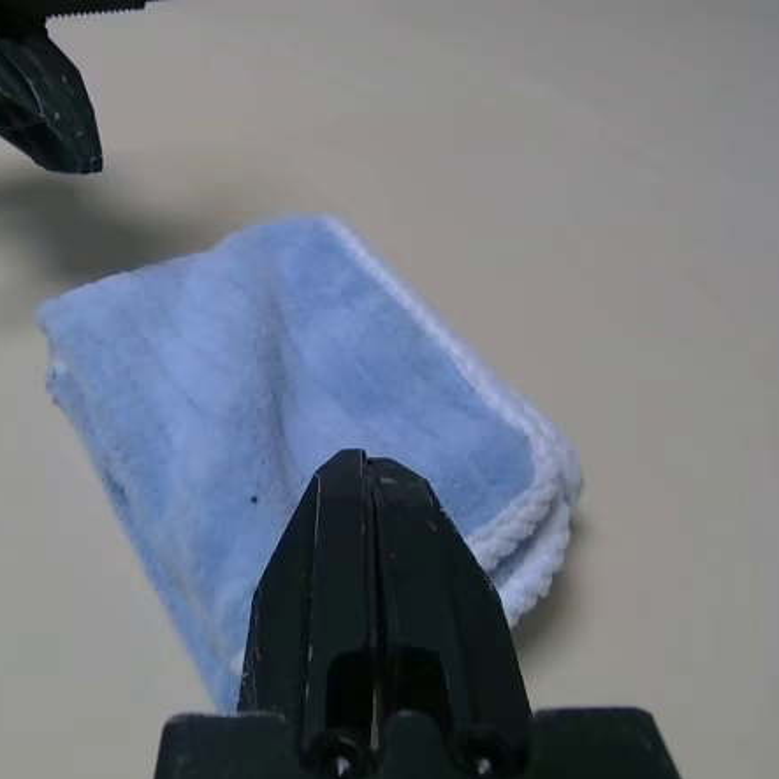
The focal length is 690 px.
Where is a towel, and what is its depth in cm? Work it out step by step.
Pixel: (231, 356)
Endpoints: (133, 540), (477, 357)
Apparent span = sqrt((477 - 133)**2 + (540 - 357)**2) = 390 px
True span ~ 12.4 cm
Depth = focal length * true span / apparent span = 690 * 12.4 / 390 = 21.9 cm
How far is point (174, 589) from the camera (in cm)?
19.3
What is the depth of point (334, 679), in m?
0.08
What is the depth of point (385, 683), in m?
0.08
